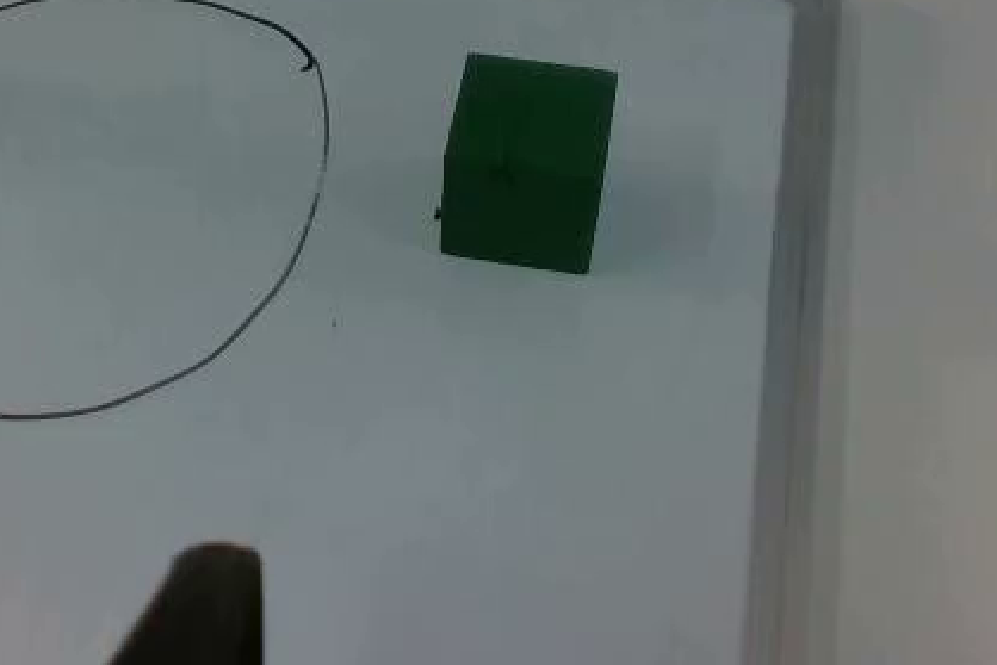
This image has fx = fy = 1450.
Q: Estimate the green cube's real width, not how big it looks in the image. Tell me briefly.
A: Width-wise, the green cube comes in at 4.9cm.
